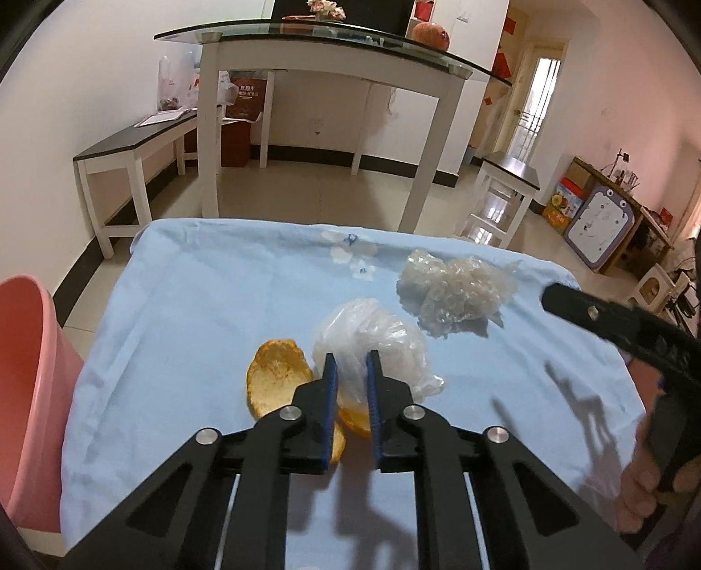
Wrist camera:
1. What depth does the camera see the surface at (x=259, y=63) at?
about 449mm
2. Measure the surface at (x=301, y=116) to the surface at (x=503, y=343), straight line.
about 1798mm
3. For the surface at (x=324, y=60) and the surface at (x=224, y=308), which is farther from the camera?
the surface at (x=324, y=60)
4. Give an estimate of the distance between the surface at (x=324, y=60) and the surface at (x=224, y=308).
about 601mm
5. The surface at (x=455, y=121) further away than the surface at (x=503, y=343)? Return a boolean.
true
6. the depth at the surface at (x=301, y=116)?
about 1520mm
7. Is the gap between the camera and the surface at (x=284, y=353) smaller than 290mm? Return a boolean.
true
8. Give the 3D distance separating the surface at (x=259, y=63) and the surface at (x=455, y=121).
about 1665mm
